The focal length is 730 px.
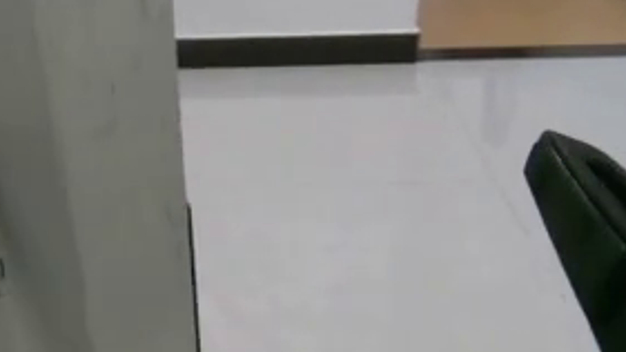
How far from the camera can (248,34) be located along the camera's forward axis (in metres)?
1.85

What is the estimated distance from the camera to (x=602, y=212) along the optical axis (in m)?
0.10

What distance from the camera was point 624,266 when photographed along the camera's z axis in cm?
9.9

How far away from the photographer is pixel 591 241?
10.5cm

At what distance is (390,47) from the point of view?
1898 mm
